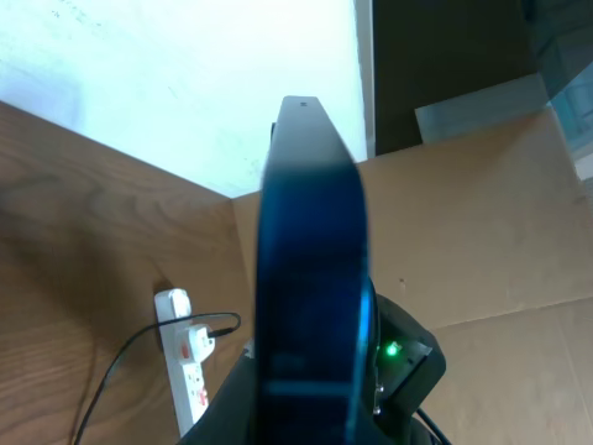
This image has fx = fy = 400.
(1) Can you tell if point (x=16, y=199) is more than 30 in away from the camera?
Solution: No
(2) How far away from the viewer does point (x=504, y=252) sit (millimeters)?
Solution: 856 mm.
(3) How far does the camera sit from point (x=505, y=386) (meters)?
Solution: Estimated at 0.834 m.
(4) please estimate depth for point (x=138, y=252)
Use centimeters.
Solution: About 56.1 cm.
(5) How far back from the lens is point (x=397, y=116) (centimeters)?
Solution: Roughly 91.7 cm from the viewpoint.
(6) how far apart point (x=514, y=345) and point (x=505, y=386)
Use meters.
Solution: approx 0.087 m
